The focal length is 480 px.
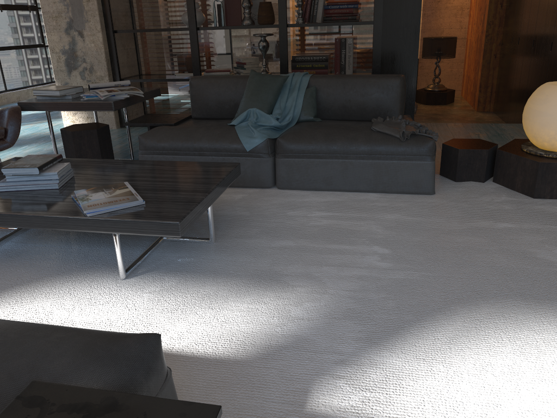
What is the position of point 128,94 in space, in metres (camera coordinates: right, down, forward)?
(-1.14, -0.87, 3.67)

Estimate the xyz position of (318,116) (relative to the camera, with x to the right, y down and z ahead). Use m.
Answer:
(0.30, -0.70, 3.63)

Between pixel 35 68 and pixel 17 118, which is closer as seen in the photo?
pixel 17 118

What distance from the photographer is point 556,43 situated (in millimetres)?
5199

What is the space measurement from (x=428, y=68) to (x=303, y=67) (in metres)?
5.64

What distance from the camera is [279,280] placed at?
83.7 inches

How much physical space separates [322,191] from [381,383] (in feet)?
5.98

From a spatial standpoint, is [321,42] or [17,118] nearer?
[17,118]

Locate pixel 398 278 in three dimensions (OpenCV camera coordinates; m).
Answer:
(0.52, 0.30, 2.10)

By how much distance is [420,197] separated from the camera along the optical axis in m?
3.03

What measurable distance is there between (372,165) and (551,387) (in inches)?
72.1

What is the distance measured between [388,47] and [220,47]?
2000 mm

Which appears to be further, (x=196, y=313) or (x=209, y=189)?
(x=209, y=189)

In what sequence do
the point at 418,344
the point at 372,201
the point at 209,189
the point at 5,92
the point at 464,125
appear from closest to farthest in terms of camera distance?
the point at 418,344 < the point at 209,189 < the point at 372,201 < the point at 464,125 < the point at 5,92

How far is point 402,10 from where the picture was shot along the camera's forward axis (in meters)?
4.50

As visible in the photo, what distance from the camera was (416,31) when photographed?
4543mm

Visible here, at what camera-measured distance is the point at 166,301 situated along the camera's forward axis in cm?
199

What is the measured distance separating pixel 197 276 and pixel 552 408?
1.42m

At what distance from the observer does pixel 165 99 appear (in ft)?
19.6

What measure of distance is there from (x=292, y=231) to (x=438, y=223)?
31.5 inches

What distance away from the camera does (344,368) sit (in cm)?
157

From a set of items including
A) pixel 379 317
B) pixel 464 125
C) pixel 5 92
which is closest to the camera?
pixel 379 317

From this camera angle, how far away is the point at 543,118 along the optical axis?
291cm
